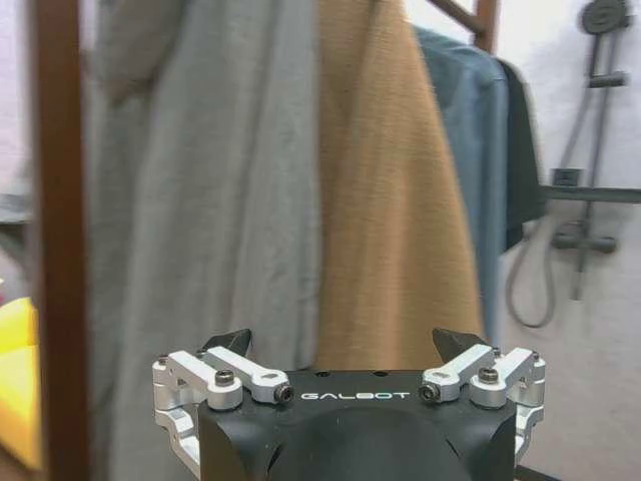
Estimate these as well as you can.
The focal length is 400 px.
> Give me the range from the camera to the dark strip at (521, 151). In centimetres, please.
Roughly 46.9cm from the viewpoint.
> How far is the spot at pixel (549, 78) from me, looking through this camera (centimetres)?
Maybe 140.5cm.
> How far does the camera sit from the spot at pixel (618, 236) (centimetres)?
The spot at pixel (618, 236) sits about 132.8cm away.
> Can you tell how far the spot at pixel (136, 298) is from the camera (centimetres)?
It's about 29.7cm away.
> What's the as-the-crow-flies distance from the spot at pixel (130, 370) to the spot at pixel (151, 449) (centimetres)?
I'd say 6.1cm.
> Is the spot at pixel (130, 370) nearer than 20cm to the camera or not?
no
